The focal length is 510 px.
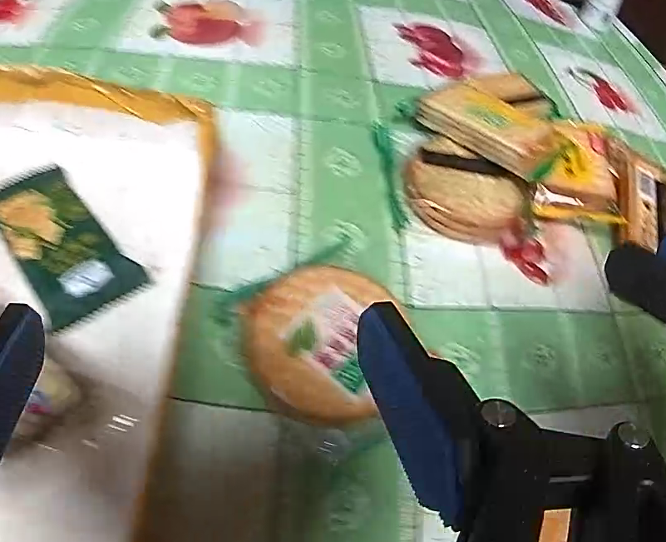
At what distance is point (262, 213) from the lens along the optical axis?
267 millimetres

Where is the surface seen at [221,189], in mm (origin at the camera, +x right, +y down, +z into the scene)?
(-60, -44, 270)

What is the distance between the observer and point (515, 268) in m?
0.283

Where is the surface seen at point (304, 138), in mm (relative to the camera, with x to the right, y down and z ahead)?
(-17, -81, 309)

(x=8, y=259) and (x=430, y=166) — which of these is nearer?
(x=8, y=259)

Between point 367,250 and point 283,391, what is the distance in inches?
3.84

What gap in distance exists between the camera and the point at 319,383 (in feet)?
0.666

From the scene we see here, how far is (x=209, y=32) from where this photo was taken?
0.362 meters

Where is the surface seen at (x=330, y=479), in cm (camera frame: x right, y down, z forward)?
(0.3, 8.4, 19.6)

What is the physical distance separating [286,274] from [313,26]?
26.6 cm

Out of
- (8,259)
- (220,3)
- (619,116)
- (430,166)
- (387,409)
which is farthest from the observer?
(619,116)

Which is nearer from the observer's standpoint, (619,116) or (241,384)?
(241,384)

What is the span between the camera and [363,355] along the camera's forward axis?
120mm

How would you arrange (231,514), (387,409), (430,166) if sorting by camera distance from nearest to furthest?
(387,409), (231,514), (430,166)

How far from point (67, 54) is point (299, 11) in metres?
0.207

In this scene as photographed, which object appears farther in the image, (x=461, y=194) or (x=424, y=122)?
(x=424, y=122)

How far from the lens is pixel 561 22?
1.806ft

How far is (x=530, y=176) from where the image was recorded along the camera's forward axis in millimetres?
284

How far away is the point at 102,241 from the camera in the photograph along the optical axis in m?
0.221

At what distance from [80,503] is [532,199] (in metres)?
0.280

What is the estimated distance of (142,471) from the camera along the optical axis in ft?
0.570

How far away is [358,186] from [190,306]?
4.83 inches

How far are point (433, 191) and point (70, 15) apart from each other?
0.324m
